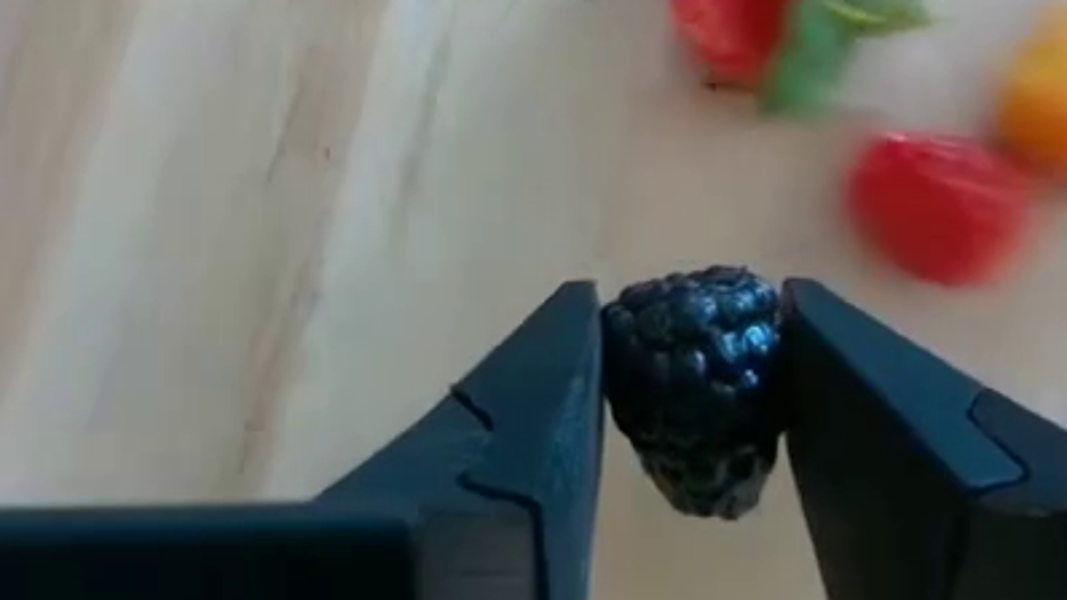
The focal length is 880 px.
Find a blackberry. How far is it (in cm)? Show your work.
Pixel: (690, 384)
Opposite edges: (693, 271), (693, 515)
Apparent size = 515 - 271 = 244 px
Physical size ≈ 2.7 cm
Distance = focal length × physical size / apparent size = 880 × 2.7 / 244 = 9.7 cm
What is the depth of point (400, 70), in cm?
14.9
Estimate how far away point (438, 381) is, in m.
0.135
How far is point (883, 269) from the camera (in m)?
0.139
